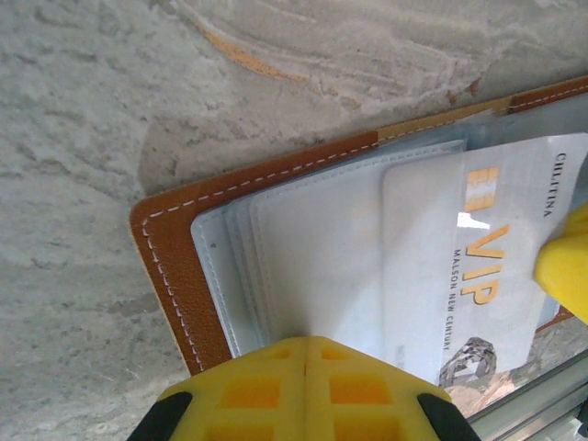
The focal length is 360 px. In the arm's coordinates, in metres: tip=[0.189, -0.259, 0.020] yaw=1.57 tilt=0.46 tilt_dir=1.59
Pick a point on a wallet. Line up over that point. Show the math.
Wallet: pixel (166, 230)
Spot straight below the gripper: (285, 328)
Offset right in the image ≈ -0.027 m
Offset up in the image ≈ 0.039 m
Image right, in the arm's axes = (cos(yaw), sin(yaw)) = (cos(1.57), sin(1.57)) = (0.001, 1.000)
Image up, in the arm's axes = (-sin(yaw), cos(yaw)) = (-1.000, 0.001)
Move = offset right · image right + offset up · image up = -0.027 · (0.001, 1.000) + 0.039 · (-1.000, 0.001) = (-0.039, -0.027) m
New position = tip + move = (0.189, -0.259) + (-0.039, -0.027) = (0.150, -0.286) m
Length of the move = √((-0.039)² + (-0.027)²) = 0.047 m
Lined up before moving (within 0.02 m)? 0.047 ≥ 0.02, so no
